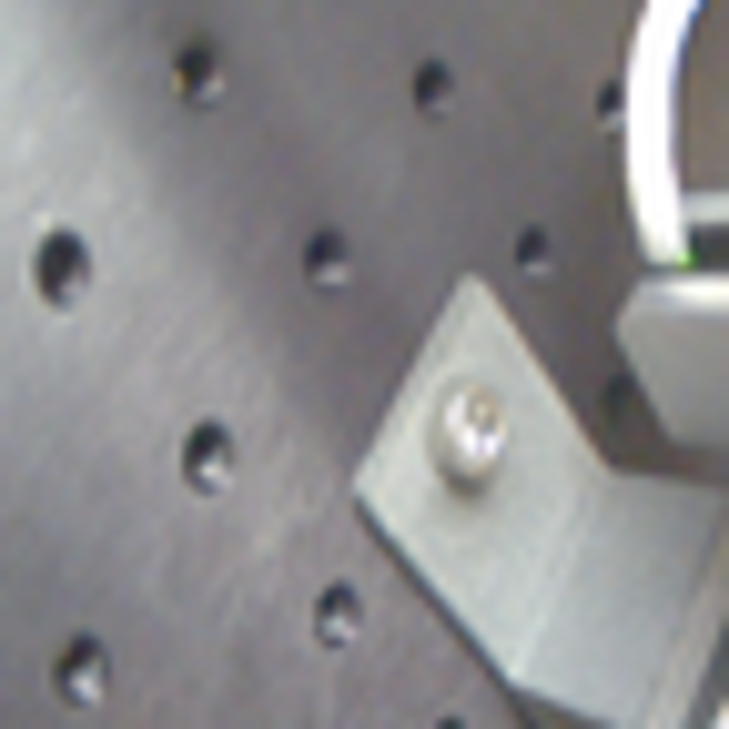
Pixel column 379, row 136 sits 141 mm from the camera.
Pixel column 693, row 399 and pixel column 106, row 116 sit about 80 mm from each other.
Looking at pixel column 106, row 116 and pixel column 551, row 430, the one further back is pixel column 551, row 430.
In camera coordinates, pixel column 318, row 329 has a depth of 137 mm.
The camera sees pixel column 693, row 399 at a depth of 139 mm.
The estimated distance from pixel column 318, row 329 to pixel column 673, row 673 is 57 mm.
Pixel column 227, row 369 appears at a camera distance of 130 mm.
